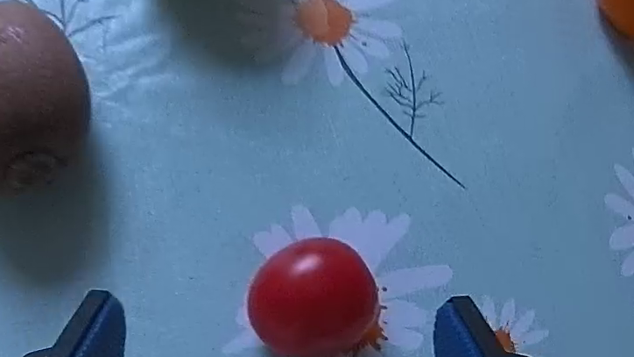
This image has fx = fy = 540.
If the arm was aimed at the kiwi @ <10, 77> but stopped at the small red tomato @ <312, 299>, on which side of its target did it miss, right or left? right
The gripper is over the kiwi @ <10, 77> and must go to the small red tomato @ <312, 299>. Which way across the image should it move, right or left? right
